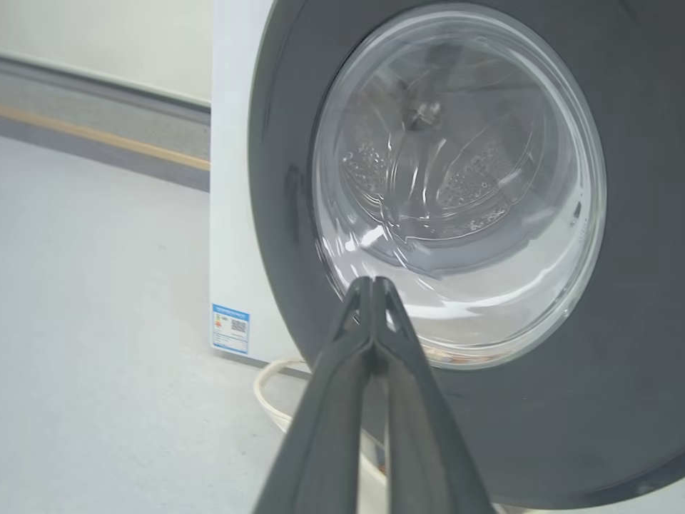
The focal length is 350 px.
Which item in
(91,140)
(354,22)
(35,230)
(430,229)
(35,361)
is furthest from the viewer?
(91,140)

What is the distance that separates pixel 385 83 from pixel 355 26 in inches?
2.89

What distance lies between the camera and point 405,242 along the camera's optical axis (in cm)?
54.9

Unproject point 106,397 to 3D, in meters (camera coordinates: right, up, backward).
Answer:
(-0.421, -0.252, -0.654)

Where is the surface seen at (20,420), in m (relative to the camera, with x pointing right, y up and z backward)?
(-0.525, -0.267, -0.593)

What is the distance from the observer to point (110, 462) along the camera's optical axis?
56.4cm

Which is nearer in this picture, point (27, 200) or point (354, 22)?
point (354, 22)

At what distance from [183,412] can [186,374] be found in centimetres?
8.5

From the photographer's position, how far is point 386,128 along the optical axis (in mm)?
479

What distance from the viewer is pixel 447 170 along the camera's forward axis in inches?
19.27

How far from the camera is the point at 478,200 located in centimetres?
49.6

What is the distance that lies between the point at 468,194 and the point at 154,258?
0.860 meters

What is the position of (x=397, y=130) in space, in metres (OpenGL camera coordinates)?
(0.077, 0.172, -0.478)

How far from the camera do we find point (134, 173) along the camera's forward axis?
1404 mm

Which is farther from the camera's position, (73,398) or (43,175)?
(43,175)

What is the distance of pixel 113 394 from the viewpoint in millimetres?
661

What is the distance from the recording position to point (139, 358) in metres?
0.736

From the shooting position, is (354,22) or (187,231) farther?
(187,231)

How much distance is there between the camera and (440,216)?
1.717ft

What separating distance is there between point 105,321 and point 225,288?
0.346 metres

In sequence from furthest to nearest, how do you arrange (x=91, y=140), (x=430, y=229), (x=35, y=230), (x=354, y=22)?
(x=91, y=140), (x=35, y=230), (x=430, y=229), (x=354, y=22)

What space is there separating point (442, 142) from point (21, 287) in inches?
37.34

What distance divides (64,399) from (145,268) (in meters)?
0.396
